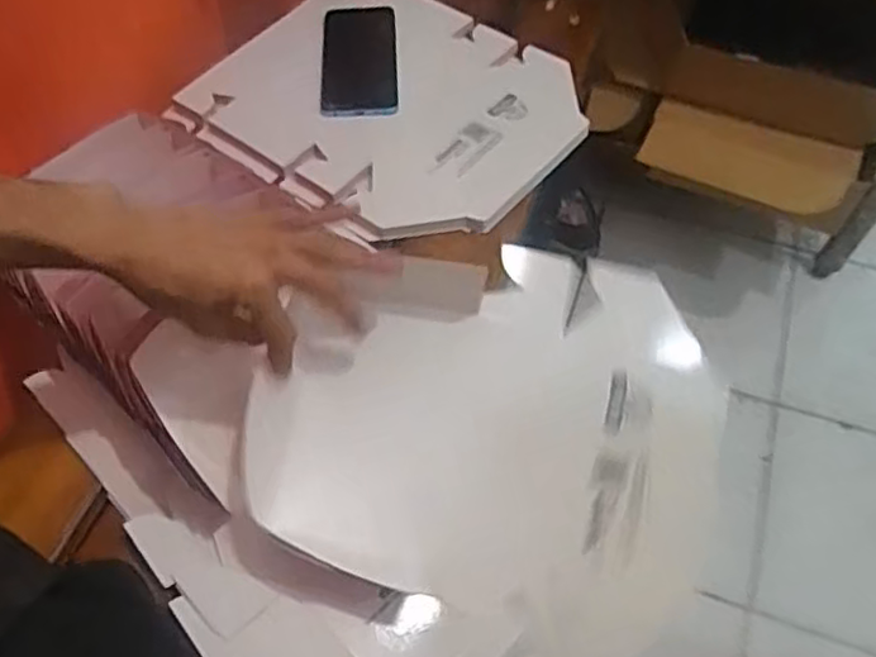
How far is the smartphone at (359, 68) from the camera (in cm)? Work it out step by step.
Opposite edges: (359, 6), (359, 117)
Real size across the line of sight ≈ 11.2 cm
Size in the image = 117 - 6 = 111 px
Focal length ≈ 780 px
Depth = focal length × real size / size in the image = 780 × 11.2 / 111 = 78.7 cm
